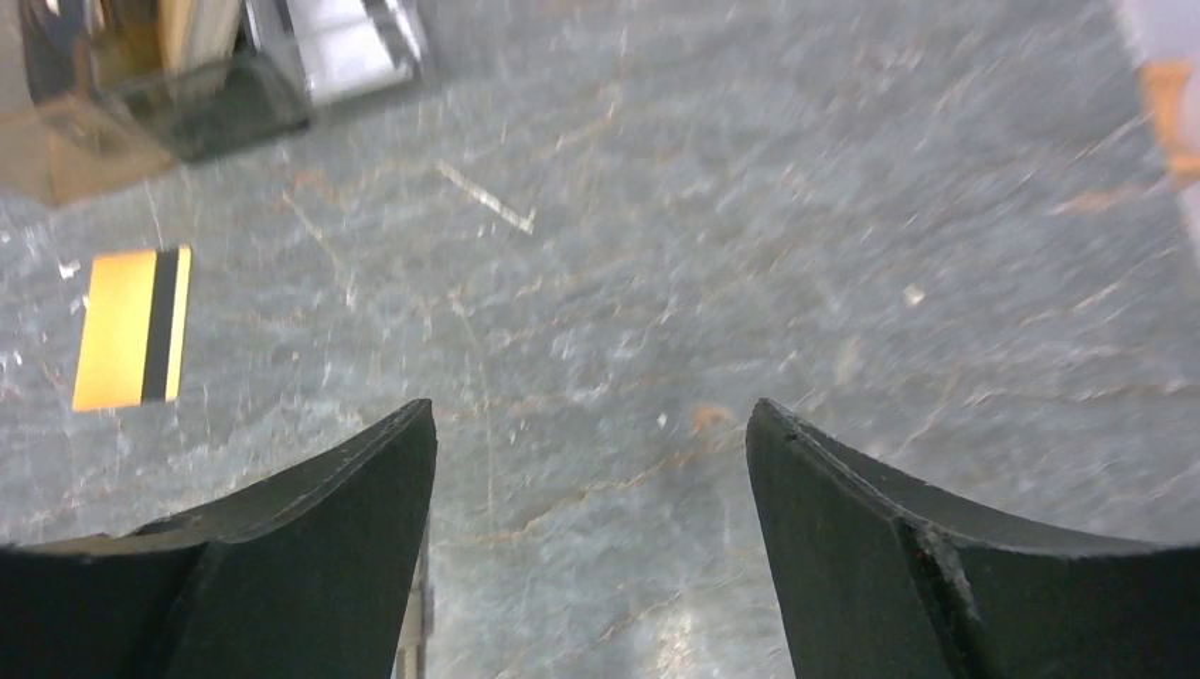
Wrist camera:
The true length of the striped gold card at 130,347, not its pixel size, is 8.7 cm.
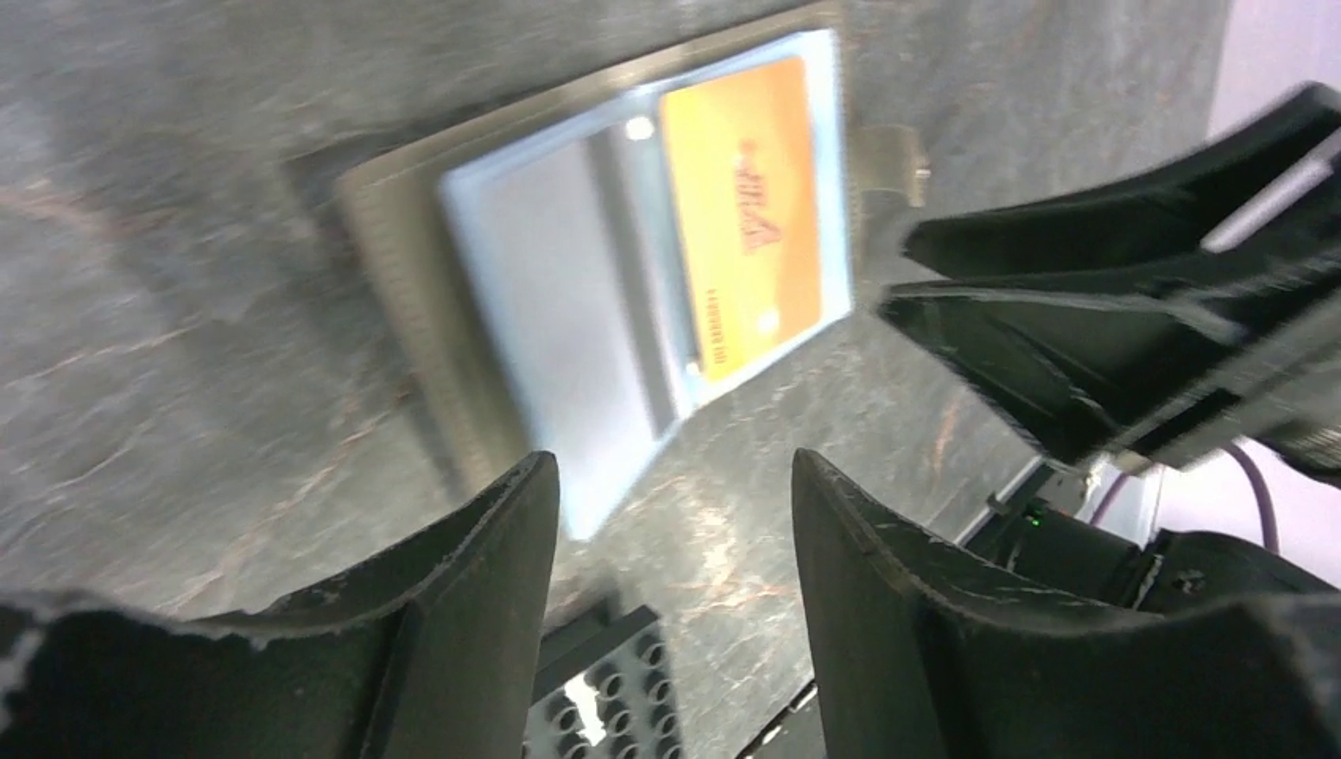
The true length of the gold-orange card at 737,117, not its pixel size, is 8.4 cm.
